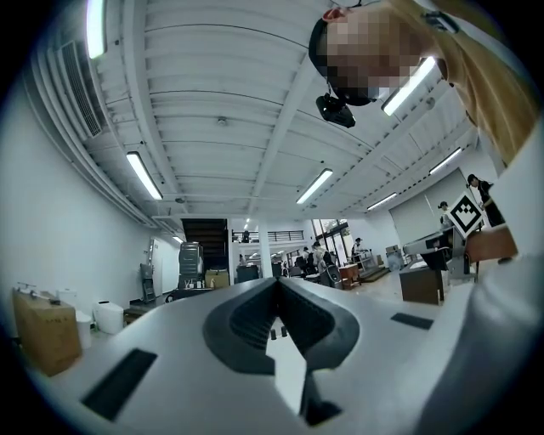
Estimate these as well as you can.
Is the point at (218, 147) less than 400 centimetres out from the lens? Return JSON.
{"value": true}
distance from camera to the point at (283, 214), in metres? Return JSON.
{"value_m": 4.173}
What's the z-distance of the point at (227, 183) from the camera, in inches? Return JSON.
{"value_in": 100.6}
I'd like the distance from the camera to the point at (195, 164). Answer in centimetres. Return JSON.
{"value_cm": 192.1}
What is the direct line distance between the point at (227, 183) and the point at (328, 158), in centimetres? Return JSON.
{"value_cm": 205.7}
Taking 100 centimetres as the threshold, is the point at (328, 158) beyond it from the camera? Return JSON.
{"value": true}
